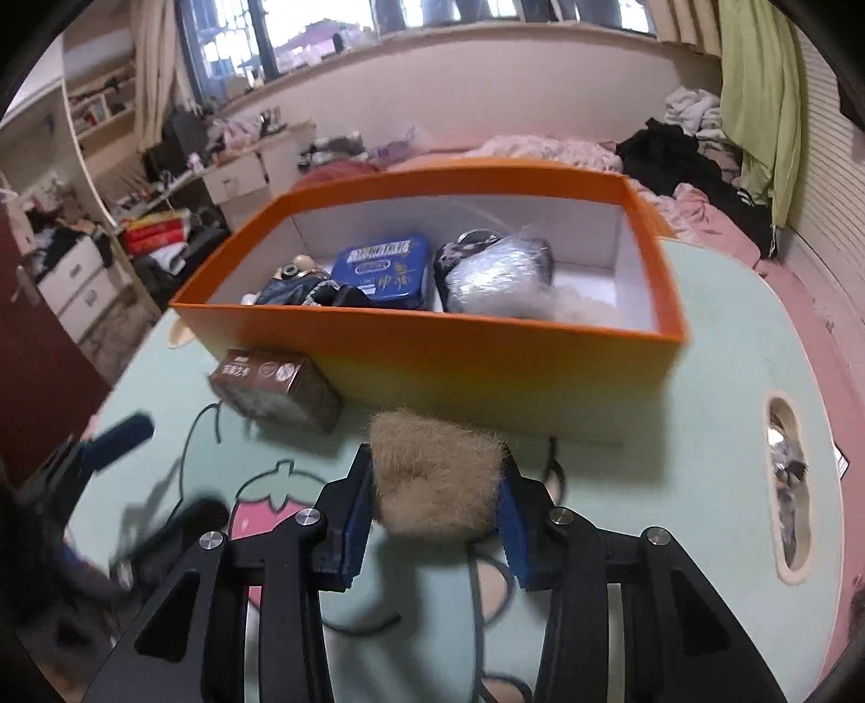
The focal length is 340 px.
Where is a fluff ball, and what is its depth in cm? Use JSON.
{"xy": [437, 476], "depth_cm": 9.7}
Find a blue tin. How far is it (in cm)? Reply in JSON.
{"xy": [381, 270], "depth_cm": 19.5}
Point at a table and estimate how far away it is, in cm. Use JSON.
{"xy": [675, 486], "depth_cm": 11.0}
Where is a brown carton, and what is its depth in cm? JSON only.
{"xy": [275, 390], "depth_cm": 12.8}
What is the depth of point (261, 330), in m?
0.134
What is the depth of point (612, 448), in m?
0.129
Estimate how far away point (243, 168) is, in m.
1.020
